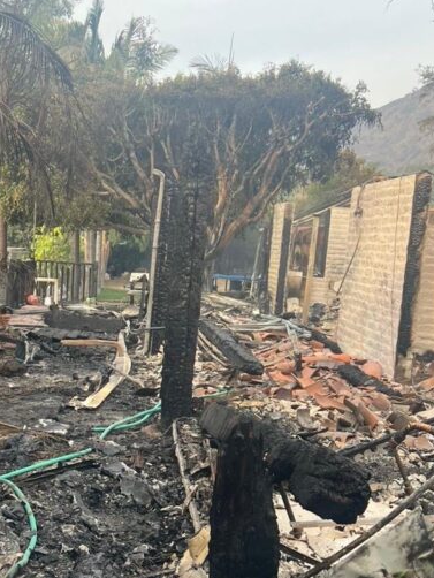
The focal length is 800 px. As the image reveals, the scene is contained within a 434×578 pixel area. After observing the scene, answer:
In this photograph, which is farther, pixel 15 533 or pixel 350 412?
pixel 350 412

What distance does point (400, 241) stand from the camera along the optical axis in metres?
12.3

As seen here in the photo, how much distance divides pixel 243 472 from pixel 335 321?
1526 cm

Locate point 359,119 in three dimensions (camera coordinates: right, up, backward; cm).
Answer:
(518, 616, -3015)

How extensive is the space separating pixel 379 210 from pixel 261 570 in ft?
35.9

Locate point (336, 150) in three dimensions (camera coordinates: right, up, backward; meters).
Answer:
(4.37, 5.06, -30.20)

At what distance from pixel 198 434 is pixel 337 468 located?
4725mm

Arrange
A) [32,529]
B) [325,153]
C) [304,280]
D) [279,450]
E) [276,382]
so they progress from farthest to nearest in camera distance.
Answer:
[325,153]
[304,280]
[276,382]
[32,529]
[279,450]

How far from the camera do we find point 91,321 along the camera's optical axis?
16088 mm

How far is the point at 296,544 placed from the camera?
15.9 feet

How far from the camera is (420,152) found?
75.7 metres

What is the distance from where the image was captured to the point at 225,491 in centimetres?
320

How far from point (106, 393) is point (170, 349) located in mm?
2216

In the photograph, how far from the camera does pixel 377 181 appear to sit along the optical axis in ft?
46.2

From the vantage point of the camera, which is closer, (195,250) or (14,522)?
(14,522)

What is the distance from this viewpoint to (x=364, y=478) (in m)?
3.01

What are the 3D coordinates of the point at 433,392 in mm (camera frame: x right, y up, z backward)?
(2949, -1421, -11067)

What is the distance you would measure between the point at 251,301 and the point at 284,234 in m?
4.66

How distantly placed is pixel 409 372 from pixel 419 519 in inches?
409

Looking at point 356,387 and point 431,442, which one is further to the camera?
point 356,387

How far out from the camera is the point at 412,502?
222 cm

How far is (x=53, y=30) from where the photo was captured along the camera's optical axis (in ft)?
96.6

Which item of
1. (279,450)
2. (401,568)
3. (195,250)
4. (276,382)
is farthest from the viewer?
(276,382)
